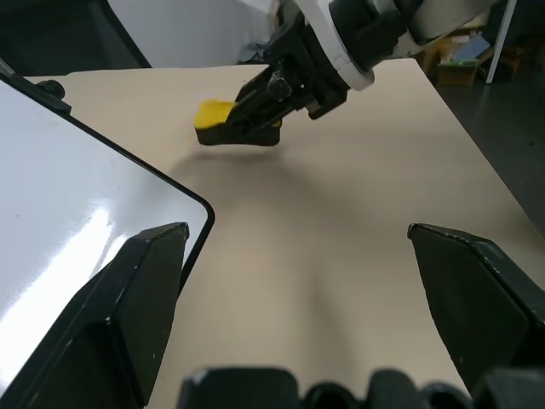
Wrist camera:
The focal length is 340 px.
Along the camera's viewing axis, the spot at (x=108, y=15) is 0.871 m out.
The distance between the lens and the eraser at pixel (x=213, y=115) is 0.270 m.
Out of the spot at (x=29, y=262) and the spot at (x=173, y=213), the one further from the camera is the spot at (x=173, y=213).
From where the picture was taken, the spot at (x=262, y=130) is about 0.262 m away.
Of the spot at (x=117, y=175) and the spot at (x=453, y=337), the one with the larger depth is the spot at (x=117, y=175).
